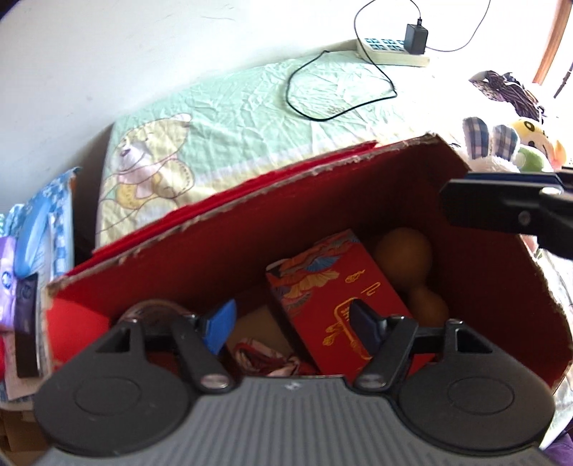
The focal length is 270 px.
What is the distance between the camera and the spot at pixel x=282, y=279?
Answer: Roughly 0.202 m from the viewpoint.
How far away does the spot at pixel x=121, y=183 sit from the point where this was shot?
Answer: Approximately 0.318 m.
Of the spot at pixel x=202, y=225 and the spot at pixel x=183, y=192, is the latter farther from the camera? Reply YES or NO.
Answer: YES
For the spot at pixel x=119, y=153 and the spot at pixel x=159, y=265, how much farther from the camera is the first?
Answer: That's about 0.202 m.
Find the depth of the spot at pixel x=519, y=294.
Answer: 0.128 m.
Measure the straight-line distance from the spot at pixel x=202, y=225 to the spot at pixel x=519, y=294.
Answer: They're about 0.204 m apart.
